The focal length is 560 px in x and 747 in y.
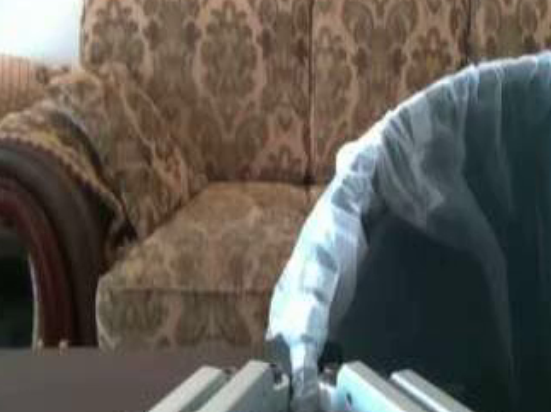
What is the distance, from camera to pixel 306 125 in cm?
183.0

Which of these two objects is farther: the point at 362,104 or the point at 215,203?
the point at 362,104

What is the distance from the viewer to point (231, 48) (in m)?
1.790

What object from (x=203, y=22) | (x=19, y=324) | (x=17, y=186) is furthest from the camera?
(x=203, y=22)

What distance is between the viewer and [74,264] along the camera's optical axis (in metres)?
1.291

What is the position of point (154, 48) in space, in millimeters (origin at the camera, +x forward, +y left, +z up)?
(1776, 389, 384)

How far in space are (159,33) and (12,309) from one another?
777 mm

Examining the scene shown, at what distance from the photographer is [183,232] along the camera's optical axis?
1399 mm

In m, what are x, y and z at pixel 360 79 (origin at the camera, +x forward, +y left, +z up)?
(1.823, -0.284, 0.317)

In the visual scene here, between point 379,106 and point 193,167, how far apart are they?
24.51 inches

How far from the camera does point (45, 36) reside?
2074mm

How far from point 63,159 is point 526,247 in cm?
117.7

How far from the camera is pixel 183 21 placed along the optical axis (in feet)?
5.837

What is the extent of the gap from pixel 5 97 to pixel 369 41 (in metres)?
1.153

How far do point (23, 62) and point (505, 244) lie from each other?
6.143ft

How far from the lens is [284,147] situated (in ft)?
5.953

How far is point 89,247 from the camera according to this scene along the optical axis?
4.273ft

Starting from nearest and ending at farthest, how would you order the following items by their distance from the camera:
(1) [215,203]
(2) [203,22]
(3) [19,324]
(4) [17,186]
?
(4) [17,186]
(3) [19,324]
(1) [215,203]
(2) [203,22]

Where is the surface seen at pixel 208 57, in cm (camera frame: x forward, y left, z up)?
(178.5, 21.3, 36.5)

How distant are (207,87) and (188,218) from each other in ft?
1.443

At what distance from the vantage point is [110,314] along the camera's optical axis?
1.273 meters

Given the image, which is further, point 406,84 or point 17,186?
point 406,84

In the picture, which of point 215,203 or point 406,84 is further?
point 406,84
